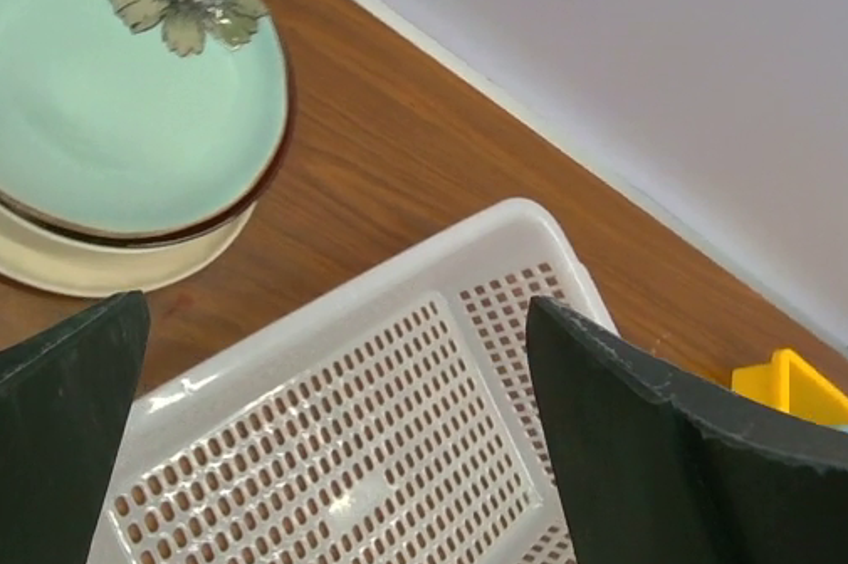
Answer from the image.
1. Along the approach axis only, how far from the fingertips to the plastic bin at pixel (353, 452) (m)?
0.08 metres
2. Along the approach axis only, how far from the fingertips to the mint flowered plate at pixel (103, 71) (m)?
0.23 metres
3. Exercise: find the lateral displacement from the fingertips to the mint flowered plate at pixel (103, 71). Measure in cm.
Left 14 centimetres
